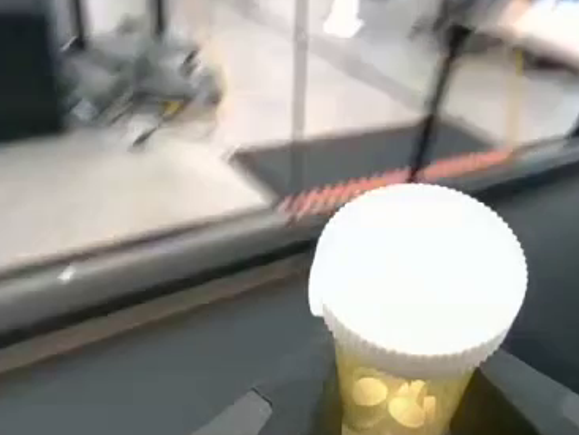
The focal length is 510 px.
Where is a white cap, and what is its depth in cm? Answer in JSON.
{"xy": [418, 282], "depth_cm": 6.8}
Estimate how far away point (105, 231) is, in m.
1.71
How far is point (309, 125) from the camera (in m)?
2.71
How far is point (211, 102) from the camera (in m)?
2.75
